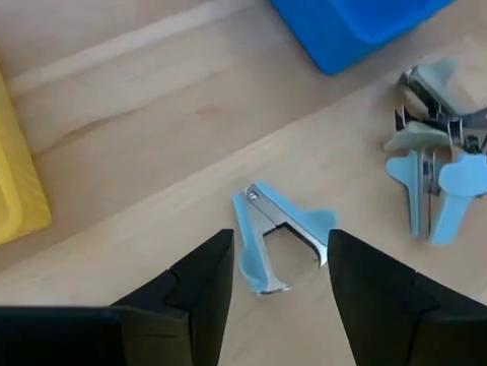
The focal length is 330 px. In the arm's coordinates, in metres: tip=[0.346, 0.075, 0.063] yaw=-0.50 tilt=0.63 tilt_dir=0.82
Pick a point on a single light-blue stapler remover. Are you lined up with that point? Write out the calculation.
Single light-blue stapler remover: at (258, 224)
Where the gripper would land, going straight down: (253, 252)
Error right in the image ≈ 0.004 m
Error up in the image ≈ 0.014 m
Image right, in the arm's axes = (cos(yaw), sin(yaw)) = (cos(-0.50), sin(-0.50)) = (0.878, -0.479)
Image up, in the arm's axes = (-sin(yaw), cos(yaw)) = (0.479, 0.878)
Move = error right × image right + error up × image up = 0.004 × (0.878, -0.479) + 0.014 × (0.479, 0.878) = (0.010, 0.010) m
Target = tip + move = (0.346, 0.075) + (0.010, 0.010) = (0.356, 0.085) m
Distance to move = √(0.010² + 0.010²) = 0.014 m
Lined up (within 0.02 m)? 0.014 < 0.02, so yes
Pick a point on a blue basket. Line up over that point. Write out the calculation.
Blue basket: at (358, 28)
Where the gripper would land, going straight down: (253, 252)
Error right in the image ≈ 0.041 m
Error up in the image ≈ 0.096 m
Image right, in the arm's axes = (cos(yaw), sin(yaw)) = (cos(-0.50), sin(-0.50)) = (0.878, -0.479)
Image up, in the arm's axes = (-sin(yaw), cos(yaw)) = (0.479, 0.878)
Move = error right × image right + error up × image up = 0.041 × (0.878, -0.479) + 0.096 × (0.479, 0.878) = (0.082, 0.065) m
Target = tip + move = (0.346, 0.075) + (0.082, 0.065) = (0.428, 0.140) m
Distance to move = √(0.082² + 0.065²) = 0.105 m
Already lined up (within 0.02 m)? 0.105 ≥ 0.02, so no
